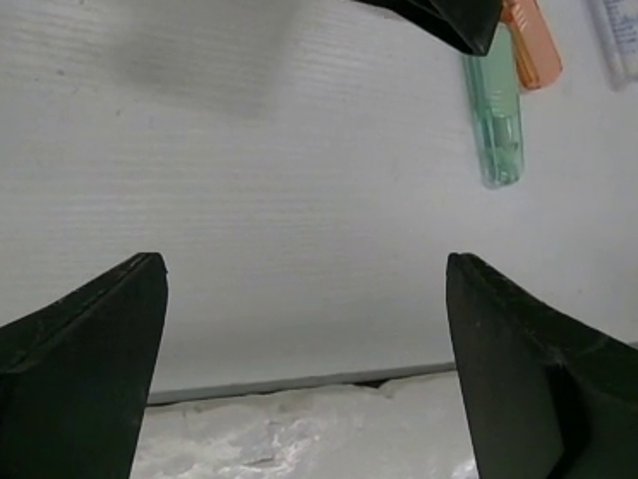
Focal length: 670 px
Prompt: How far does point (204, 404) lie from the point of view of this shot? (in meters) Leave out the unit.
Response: 0.289

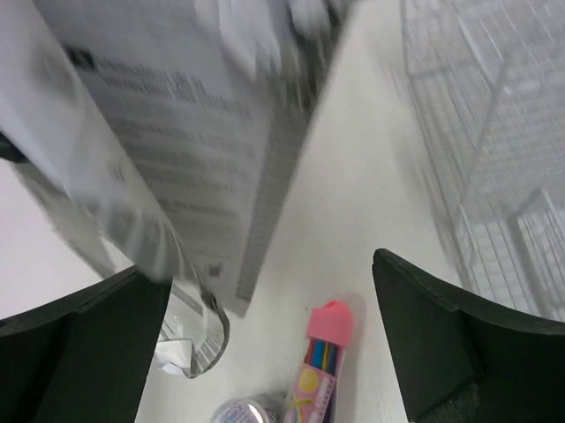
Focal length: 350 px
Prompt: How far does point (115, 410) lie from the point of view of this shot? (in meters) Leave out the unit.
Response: 0.100

